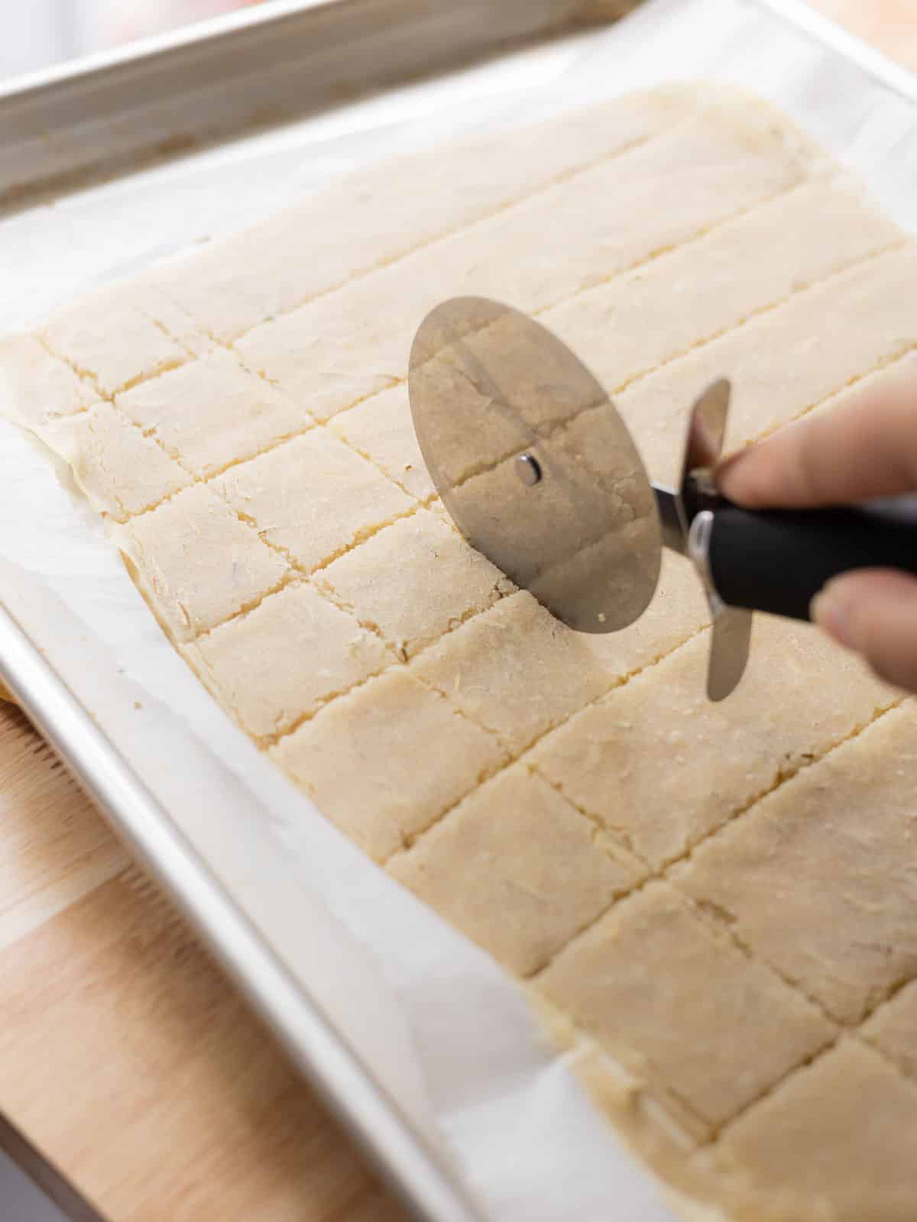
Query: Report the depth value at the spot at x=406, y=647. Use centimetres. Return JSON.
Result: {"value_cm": 34.8}
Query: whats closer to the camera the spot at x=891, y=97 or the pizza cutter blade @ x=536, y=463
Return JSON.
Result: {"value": "pizza cutter blade @ x=536, y=463"}
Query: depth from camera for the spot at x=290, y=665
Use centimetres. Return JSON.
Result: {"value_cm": 34.7}
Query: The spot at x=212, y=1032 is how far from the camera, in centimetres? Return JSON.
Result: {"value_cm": 31.2}
